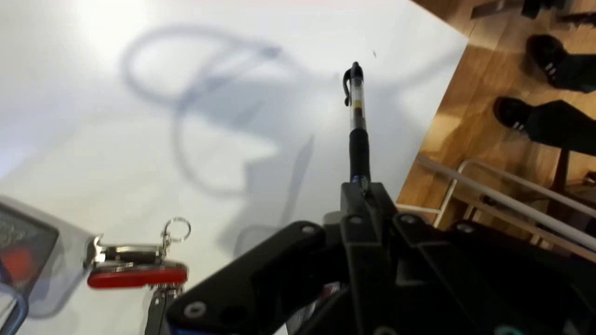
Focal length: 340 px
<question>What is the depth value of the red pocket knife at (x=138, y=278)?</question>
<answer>337 mm</answer>
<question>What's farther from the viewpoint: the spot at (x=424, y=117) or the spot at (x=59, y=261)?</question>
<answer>The spot at (x=424, y=117)</answer>
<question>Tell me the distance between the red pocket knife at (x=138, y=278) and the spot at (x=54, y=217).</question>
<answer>95 mm</answer>
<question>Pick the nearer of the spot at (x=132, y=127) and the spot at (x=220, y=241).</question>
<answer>The spot at (x=132, y=127)</answer>
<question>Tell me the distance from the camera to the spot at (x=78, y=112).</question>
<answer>299 mm</answer>
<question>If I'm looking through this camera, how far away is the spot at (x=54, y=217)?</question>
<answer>317 mm</answer>
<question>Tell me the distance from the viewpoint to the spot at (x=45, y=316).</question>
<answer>339 mm</answer>
